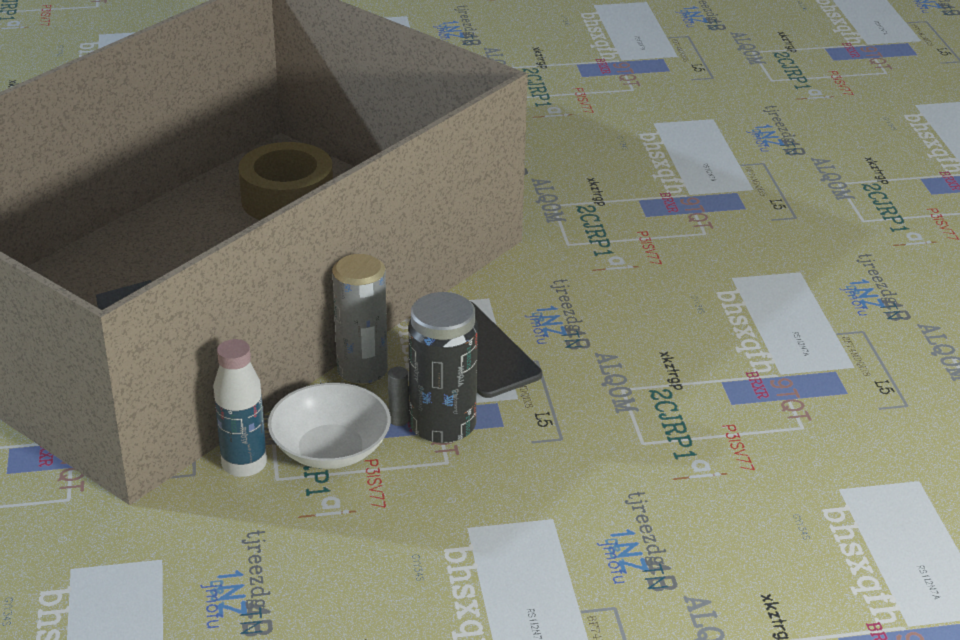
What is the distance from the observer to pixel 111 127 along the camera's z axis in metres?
1.88

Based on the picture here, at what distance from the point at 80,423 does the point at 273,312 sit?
0.21 metres

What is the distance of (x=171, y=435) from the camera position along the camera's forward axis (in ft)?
5.11

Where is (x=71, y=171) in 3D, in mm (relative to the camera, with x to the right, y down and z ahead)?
(-465, -169, 1860)

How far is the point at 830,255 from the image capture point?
190.9 centimetres

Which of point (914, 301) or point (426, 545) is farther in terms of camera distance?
point (914, 301)

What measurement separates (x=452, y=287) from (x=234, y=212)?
0.993ft

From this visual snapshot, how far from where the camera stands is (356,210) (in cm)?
164.8

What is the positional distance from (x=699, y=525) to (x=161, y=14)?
127.2 centimetres

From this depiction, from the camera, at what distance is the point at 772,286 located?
1.86 metres

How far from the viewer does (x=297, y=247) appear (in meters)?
1.60

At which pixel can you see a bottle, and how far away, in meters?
(239, 410), 1.535 meters

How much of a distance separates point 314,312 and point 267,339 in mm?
66

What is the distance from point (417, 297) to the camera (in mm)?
1797

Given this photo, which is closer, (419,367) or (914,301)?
(419,367)

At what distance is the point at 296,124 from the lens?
2.09m

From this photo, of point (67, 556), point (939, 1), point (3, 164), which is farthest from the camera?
point (939, 1)

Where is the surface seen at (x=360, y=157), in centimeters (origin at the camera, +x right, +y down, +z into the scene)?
(-14.9, -20.2, 203.7)
